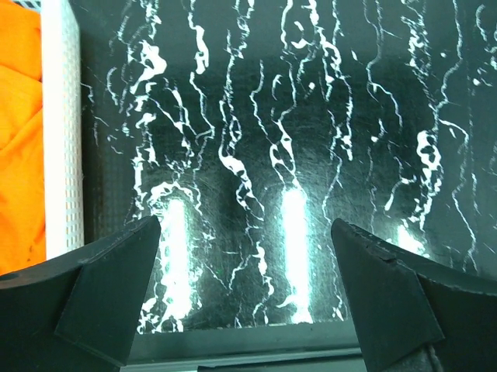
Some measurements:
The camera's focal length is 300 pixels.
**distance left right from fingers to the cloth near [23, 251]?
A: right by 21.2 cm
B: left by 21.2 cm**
B

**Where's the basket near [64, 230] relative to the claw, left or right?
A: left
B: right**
A

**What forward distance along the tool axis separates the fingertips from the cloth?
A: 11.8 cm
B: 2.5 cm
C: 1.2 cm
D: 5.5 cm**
D

